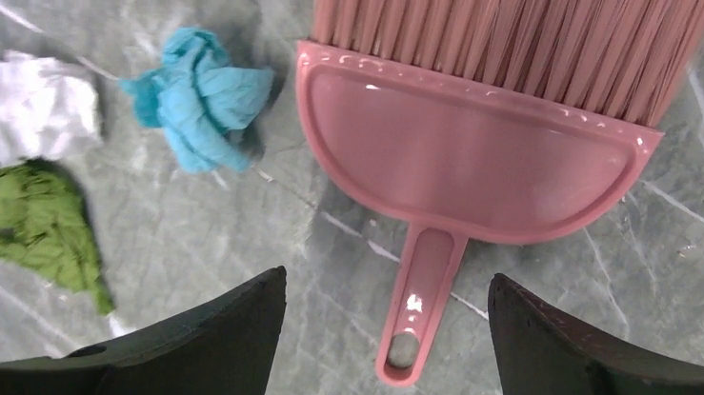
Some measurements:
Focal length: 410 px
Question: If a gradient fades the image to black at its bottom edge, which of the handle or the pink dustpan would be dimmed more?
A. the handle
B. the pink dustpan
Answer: A

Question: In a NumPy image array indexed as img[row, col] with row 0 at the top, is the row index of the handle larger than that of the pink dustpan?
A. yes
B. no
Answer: A

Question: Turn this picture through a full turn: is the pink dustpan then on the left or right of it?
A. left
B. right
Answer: B

